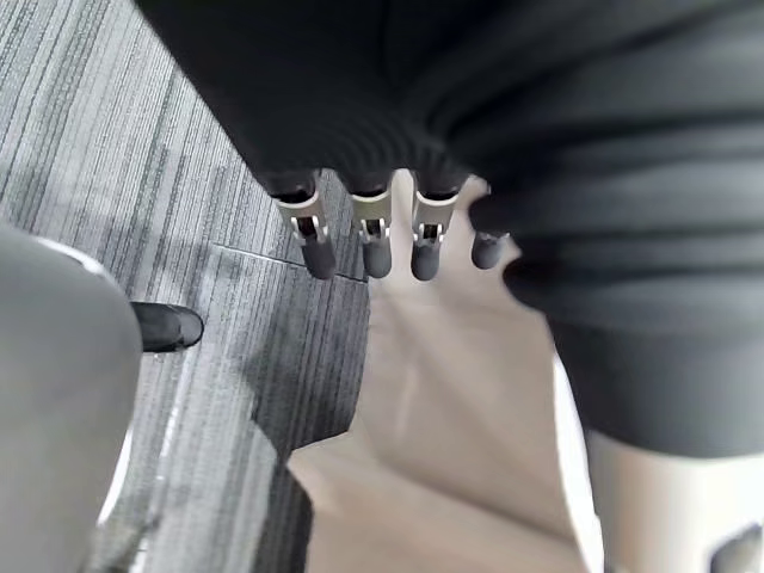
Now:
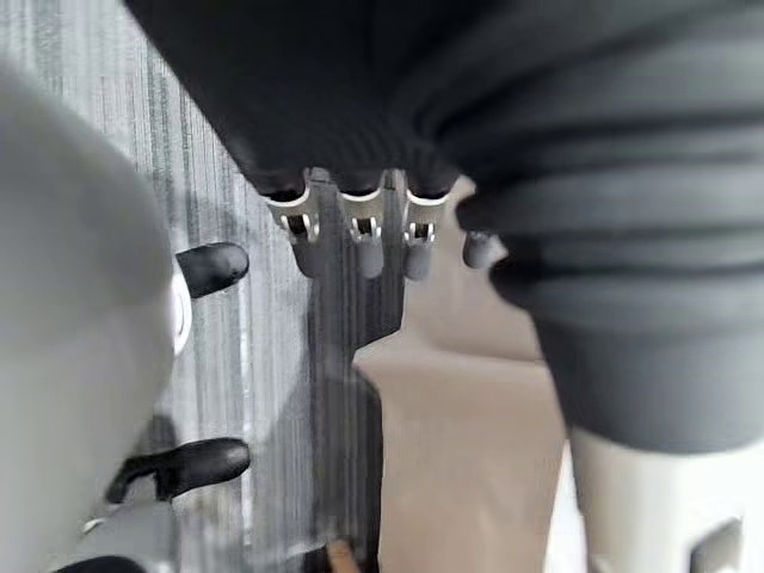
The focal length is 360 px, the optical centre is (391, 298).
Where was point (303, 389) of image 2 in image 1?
[229, 484]
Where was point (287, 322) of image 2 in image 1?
[228, 403]
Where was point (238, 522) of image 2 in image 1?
out of view
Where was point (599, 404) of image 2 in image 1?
on the gripper
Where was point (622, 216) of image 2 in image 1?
on the gripper
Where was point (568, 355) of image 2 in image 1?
on the gripper
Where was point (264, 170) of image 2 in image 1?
on the gripper
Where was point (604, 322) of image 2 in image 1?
on the gripper
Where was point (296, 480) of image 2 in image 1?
out of view
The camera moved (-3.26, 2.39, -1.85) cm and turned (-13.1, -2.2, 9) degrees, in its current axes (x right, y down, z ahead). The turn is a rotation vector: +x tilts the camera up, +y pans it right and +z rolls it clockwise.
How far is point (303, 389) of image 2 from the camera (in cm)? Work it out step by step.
Same point in image 1: (229, 484)
Lens distortion: small
With the camera's turn undone = (229, 484) rotated by (13.1, 2.2, -9) degrees = (281, 407)
Shift in x = 281 - 303 = -22 px
Pixels from centre = 281 - 391 = -110 px
Depth = (focal length * move right - pixels from centre * move ahead) / shift = (360 * (-3.26) - (-110) * (-1.85)) / (-22) = (-1173.6 - 203.5) / (-22) = -1377.1 / (-22) = 62.6 cm
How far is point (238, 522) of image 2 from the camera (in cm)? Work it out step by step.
Same point in image 1: out of view, so can't triangulate
Estimated depth ~ 59.9 cm
